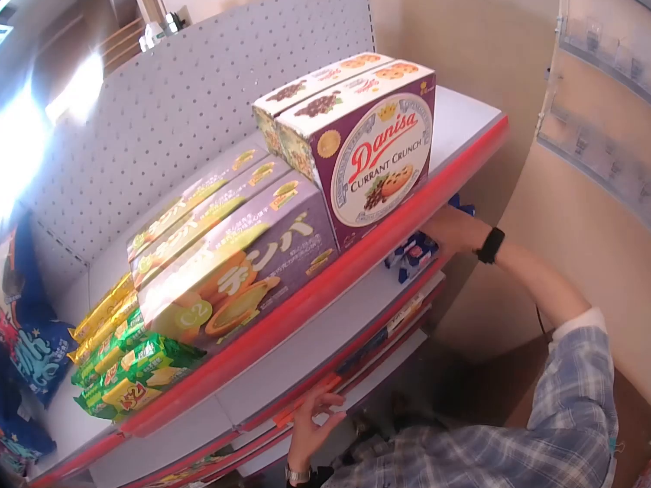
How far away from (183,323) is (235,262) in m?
0.06

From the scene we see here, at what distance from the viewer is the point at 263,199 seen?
6.63 inches

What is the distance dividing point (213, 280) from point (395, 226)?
18.1 cm

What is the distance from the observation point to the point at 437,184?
0.27 meters

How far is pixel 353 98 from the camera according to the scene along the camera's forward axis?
14.9 cm

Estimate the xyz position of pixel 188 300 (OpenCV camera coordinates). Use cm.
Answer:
(-8.4, 3.5, 14.5)

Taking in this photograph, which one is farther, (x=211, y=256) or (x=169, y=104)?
(x=169, y=104)

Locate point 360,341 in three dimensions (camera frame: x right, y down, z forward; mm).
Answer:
(70, 199, 516)

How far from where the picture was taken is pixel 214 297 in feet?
0.54

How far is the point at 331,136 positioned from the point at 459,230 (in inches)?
13.96

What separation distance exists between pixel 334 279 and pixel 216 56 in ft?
1.13

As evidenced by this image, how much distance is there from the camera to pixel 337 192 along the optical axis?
18.3 centimetres

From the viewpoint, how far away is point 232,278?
16.6 cm

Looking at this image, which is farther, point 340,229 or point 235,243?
point 340,229

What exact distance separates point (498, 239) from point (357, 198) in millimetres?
302

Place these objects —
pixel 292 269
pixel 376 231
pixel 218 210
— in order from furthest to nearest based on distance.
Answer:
pixel 376 231
pixel 292 269
pixel 218 210

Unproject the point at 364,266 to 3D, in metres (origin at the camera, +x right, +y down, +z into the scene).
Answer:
(0.039, 0.022, 0.262)

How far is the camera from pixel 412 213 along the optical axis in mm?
268

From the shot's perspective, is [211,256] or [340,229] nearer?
[211,256]

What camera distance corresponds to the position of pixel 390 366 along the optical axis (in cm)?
136.9

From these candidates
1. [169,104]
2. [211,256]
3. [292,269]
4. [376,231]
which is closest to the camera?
[211,256]

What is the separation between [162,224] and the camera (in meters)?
0.18

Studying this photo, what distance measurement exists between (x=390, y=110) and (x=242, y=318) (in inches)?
7.43
